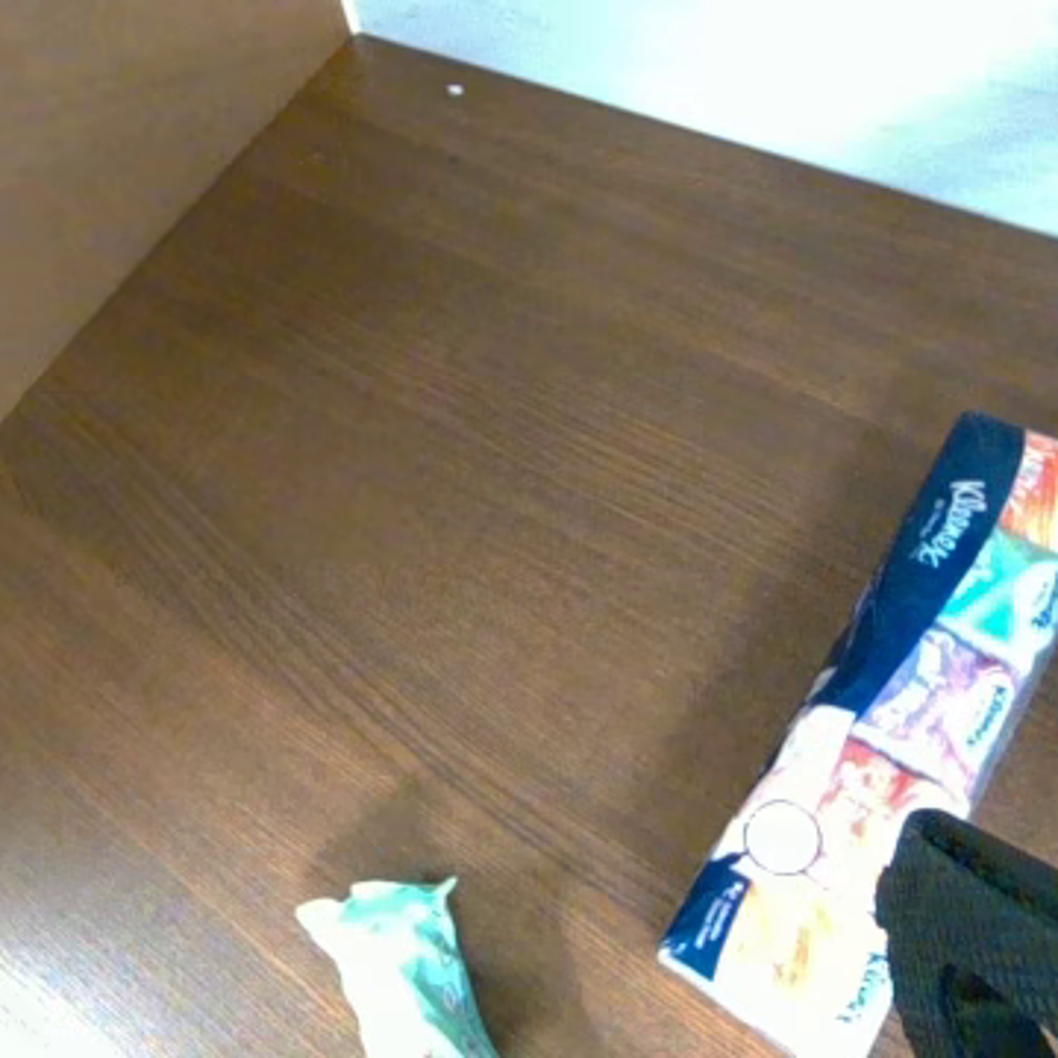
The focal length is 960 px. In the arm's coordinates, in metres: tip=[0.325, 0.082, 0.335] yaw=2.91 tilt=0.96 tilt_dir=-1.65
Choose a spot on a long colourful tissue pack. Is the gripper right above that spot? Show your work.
Long colourful tissue pack: pixel (1024, 504)
Where the gripper would land: (595, 993)
Gap right in the image ~ 0.190 m
Gap up in the image ~ 0.175 m
Image right, in the arm's axes = (cos(yaw), sin(yaw)) = (cos(2.91), sin(2.91)) = (-0.973, 0.230)
Image up, in the arm's axes = (-sin(yaw), cos(yaw)) = (-0.230, -0.973)
Move = gap right * image right + gap up * image up = 0.190 * (-0.973, 0.230) + 0.175 * (-0.230, -0.973) = (-0.225, -0.127) m
New position = tip + move = (0.325, 0.082) + (-0.225, -0.127) = (0.100, -0.045) m
Length of the move = sqrt((-0.225)**2 + (-0.127)**2) = 0.258 m
Lined up (within 0.02 m)? 0.258 >= 0.02, so no
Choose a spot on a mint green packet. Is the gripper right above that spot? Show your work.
Mint green packet: pixel (383, 936)
Where the gripper would land: (595, 993)
Gap right in the image ~ -0.078 m
Gap up in the image ~ 0.019 m
Image right, in the arm's axes = (cos(yaw), sin(yaw)) = (cos(2.91), sin(2.91)) = (-0.973, 0.230)
Image up, in the arm's axes = (-sin(yaw), cos(yaw)) = (-0.230, -0.973)
Move = gap right * image right + gap up * image up = -0.078 * (-0.973, 0.230) + 0.019 * (-0.230, -0.973) = (0.072, -0.036) m
New position = tip + move = (0.325, 0.082) + (0.072, -0.036) = (0.397, 0.046) m
Length of the move = sqrt(0.072**2 + (-0.036)**2) = 0.080 m
Lined up (within 0.02 m)? 0.080 >= 0.02, so no
